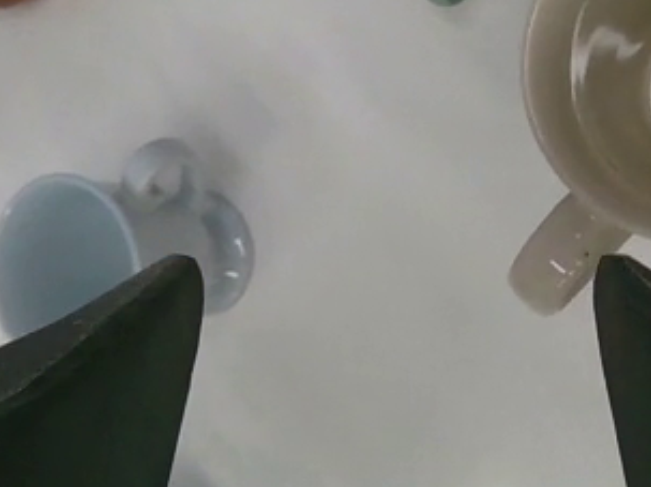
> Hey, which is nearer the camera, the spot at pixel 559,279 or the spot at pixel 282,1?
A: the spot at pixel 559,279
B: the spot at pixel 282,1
A: the spot at pixel 559,279
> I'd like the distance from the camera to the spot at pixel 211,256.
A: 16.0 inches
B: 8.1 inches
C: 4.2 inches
A: 16.0 inches
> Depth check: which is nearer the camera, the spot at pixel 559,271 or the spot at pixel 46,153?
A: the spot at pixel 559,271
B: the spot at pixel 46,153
A: the spot at pixel 559,271
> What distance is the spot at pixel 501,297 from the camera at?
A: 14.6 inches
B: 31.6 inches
A: 14.6 inches
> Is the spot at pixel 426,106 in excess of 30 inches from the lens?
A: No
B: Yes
A: No
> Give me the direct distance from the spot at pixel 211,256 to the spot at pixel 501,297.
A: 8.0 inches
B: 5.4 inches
B: 5.4 inches
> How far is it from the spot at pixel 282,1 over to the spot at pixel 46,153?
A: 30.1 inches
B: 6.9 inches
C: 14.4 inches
B: 6.9 inches
